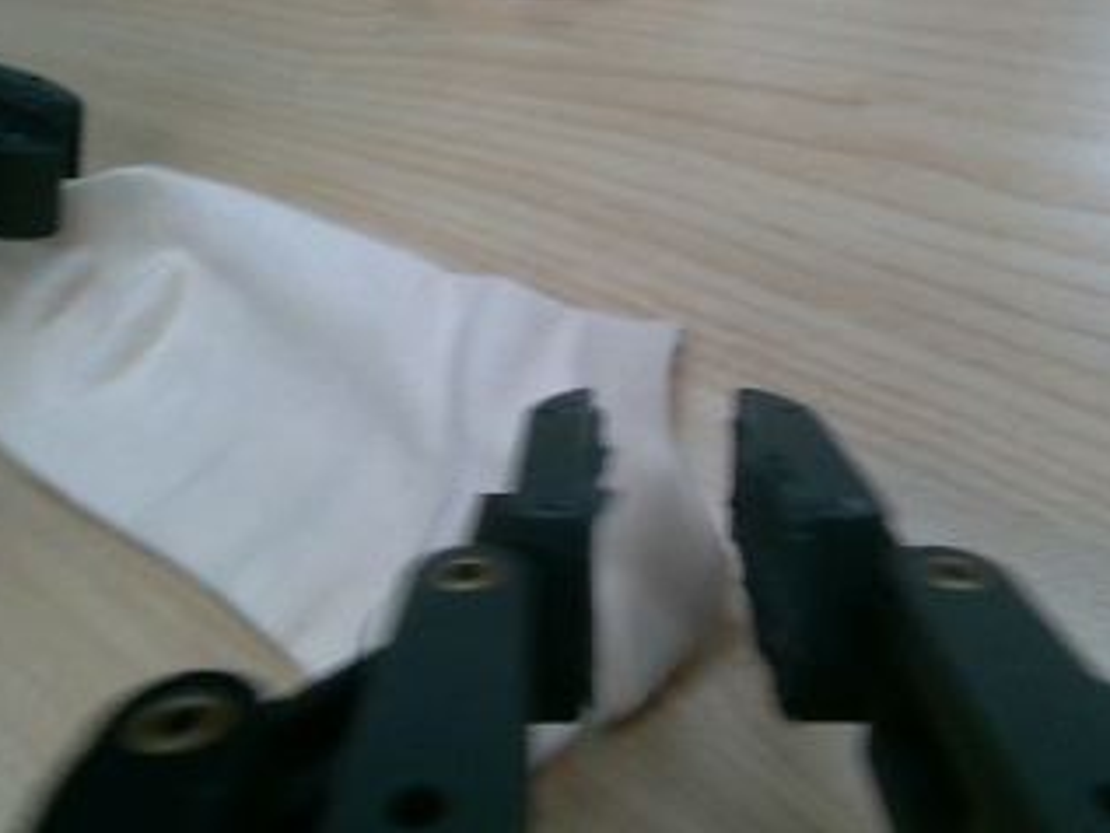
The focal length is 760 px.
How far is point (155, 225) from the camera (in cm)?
18.8
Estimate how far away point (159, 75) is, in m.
0.247
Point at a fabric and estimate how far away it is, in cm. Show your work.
Location: (264, 386)
Endpoints: (273, 639), (397, 248)
Size in the image = √((397 - 273)² + (639 - 248)²) = 410 px
Real size ≈ 8.6 cm
Distance = focal length × real size / size in the image = 760 × 8.6 / 410 = 15.9 cm
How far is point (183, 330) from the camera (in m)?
0.178
